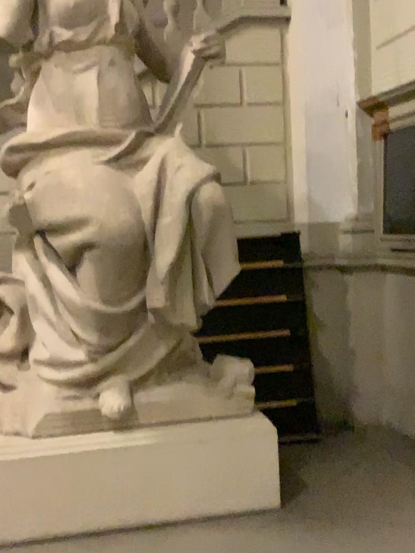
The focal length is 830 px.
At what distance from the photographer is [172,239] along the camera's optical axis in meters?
4.10

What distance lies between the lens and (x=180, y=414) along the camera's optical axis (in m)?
4.46

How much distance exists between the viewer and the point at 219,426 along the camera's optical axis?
444 centimetres

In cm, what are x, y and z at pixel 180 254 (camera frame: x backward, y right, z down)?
(-417, -14, -11)

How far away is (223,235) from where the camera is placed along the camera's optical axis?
13.9 feet

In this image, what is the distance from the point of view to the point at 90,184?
4123mm

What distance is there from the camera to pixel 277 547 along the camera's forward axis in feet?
13.3

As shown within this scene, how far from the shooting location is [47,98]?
4.49m

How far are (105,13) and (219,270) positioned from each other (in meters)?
1.55

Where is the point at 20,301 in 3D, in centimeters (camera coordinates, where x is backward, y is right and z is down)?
(-464, -104, 14)

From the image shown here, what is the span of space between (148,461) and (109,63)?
2.13 meters

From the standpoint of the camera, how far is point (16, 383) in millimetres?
4552

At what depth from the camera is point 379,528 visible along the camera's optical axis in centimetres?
424

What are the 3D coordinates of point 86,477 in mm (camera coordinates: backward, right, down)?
(-4259, -622, 1032)
